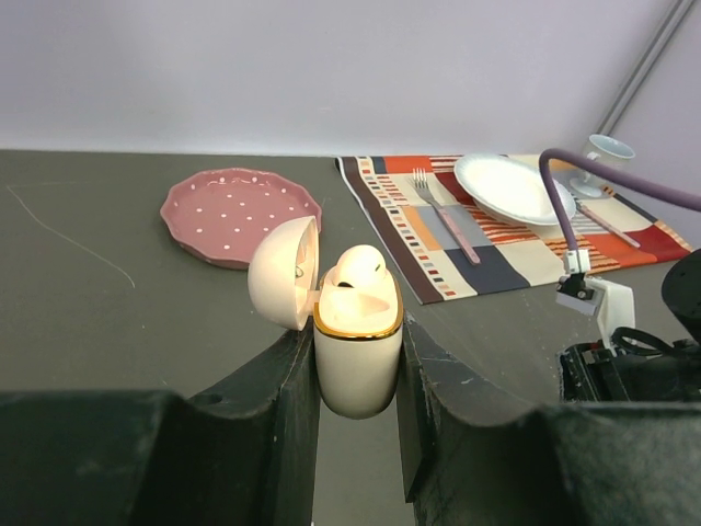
So how far away from us is the pale earbud in this picture? In cm, please. No need to be exact. Spell it out. twelve centimetres
I want to know how far the pale earbud at pixel <362, 267> is from the glossy cream gold-rimmed charging case at pixel <356, 320>. In cm, please. No need to be exact. Spell it out. two centimetres
